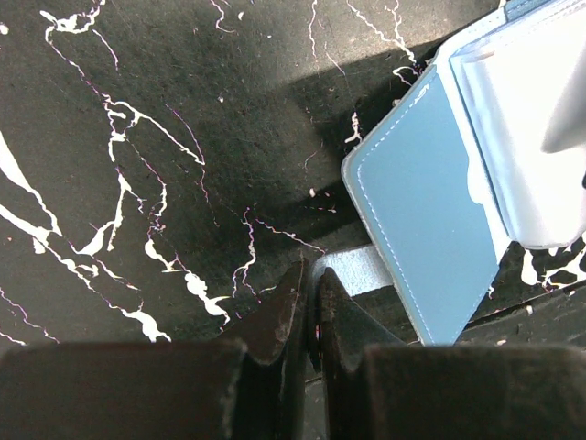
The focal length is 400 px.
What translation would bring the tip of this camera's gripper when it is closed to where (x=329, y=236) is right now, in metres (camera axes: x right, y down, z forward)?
(0.009, -0.012, 0.034)

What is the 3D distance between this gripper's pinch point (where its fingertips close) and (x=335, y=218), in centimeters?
3.7

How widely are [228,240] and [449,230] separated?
0.094 meters

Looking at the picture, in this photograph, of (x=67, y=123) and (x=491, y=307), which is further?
(x=491, y=307)

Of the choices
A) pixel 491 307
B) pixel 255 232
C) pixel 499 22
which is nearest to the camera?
pixel 499 22

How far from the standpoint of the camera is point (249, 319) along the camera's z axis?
0.093 meters

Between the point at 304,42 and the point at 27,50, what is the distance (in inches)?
3.63

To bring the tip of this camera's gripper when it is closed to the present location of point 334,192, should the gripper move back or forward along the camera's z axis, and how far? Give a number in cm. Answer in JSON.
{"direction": "forward", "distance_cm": 2.3}

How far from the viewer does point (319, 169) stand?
166 mm

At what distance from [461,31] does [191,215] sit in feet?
0.423

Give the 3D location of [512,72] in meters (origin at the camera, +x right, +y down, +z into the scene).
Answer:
(0.079, -0.053, 0.137)

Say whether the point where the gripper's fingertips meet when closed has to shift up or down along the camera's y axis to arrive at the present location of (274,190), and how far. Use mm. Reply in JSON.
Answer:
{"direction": "up", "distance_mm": 32}

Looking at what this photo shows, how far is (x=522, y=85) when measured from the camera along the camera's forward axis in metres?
0.139

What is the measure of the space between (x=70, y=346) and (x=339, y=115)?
13.7 centimetres

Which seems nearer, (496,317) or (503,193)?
(503,193)

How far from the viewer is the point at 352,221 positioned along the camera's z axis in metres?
0.180

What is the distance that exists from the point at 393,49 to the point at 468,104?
3.5 cm

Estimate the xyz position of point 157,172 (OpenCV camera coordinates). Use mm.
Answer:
(-54, -19, 161)

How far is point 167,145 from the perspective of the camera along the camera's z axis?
0.156 m

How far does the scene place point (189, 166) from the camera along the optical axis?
0.527 feet

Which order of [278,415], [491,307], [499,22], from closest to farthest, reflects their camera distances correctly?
[278,415] → [499,22] → [491,307]

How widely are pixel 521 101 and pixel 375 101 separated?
0.054 meters

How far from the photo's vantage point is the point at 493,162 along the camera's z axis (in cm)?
15.5

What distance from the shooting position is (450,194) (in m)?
0.146

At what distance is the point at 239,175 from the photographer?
0.540 feet

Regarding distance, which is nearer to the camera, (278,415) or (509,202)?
(278,415)

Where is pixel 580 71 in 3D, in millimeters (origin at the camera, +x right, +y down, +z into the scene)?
(108, -56, 140)
